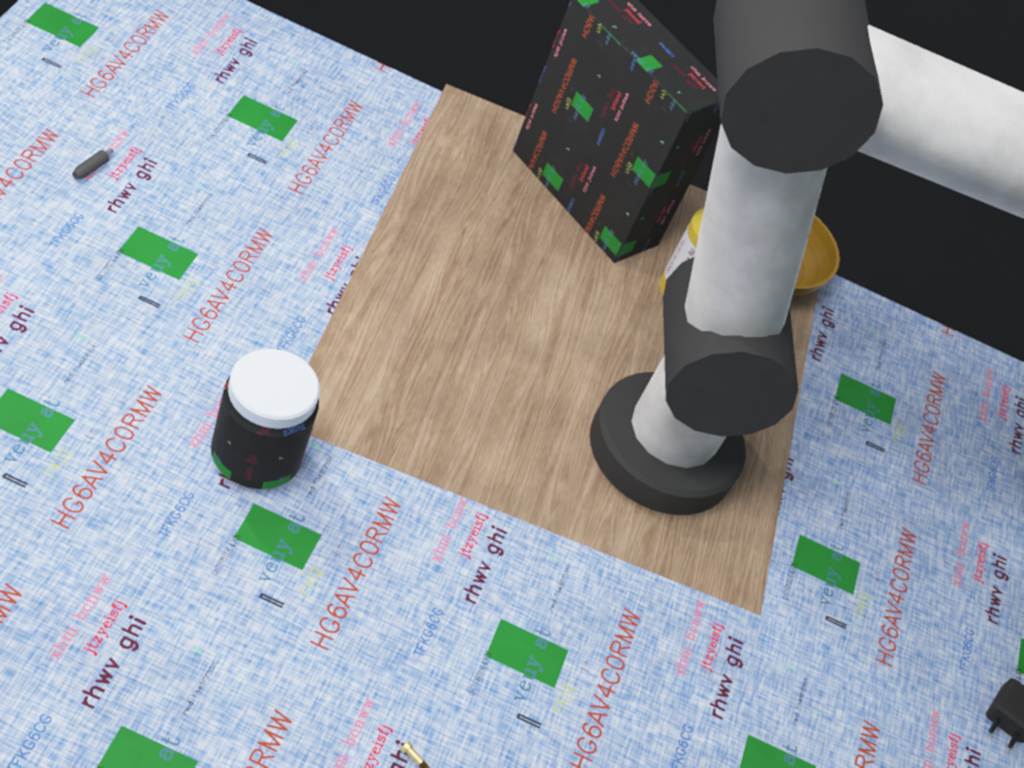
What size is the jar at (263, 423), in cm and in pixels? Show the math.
Actual span: about 11.2 cm
Edge pixels: (245, 485), (285, 351)
Apparent span = sqrt((285 - 245)^2 + (485 - 351)^2) = 140 px
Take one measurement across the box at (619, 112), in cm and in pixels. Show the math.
Actual span: about 20.8 cm
Edge pixels: (568, 212), (663, 27)
Apparent span = sqrt((663 - 568)^2 + (212 - 27)^2) = 208 px
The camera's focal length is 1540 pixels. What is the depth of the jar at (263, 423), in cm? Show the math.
Depth = focal length * actual span / apparent span = 1540 * 11.2 / 140 = 123.2 cm
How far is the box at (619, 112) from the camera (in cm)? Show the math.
Depth = focal length * actual span / apparent span = 1540 * 20.8 / 208 = 154.0 cm
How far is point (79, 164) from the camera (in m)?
1.378
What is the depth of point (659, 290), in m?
1.508
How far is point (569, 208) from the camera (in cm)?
153.6
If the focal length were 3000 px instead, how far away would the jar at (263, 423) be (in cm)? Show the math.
Depth = focal length * actual span / apparent span = 3000 * 11.2 / 140 = 240.0 cm
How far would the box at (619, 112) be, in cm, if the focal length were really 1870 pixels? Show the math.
Depth = focal length * actual span / apparent span = 1870 * 20.8 / 208 = 187.0 cm
